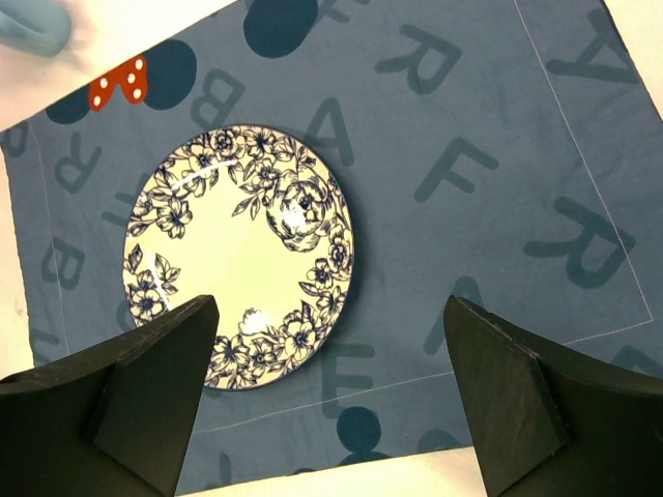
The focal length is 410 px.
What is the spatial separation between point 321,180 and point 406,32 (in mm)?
136

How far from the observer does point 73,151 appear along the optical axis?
42.7cm

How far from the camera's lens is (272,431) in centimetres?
32.3

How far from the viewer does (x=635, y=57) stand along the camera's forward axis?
268mm

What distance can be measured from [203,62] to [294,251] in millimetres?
208

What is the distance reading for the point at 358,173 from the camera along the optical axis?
321 millimetres

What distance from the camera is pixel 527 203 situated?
11.02 inches

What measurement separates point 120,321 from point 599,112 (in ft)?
1.400

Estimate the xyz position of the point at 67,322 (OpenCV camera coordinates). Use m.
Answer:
(-0.262, 0.076, 0.407)

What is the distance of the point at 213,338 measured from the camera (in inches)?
5.81

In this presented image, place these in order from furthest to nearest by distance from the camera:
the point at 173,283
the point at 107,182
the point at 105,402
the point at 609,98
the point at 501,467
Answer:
the point at 107,182 → the point at 173,283 → the point at 609,98 → the point at 501,467 → the point at 105,402

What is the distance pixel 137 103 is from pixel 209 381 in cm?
28.2

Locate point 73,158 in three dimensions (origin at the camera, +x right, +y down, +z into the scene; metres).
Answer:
(-0.269, -0.093, 0.426)

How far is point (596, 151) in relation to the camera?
269 millimetres

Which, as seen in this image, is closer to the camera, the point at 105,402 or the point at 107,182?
the point at 105,402

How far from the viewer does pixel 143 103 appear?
40.4 centimetres

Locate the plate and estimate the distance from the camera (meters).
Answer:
(233, 254), 0.345 meters

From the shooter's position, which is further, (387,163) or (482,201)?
(387,163)
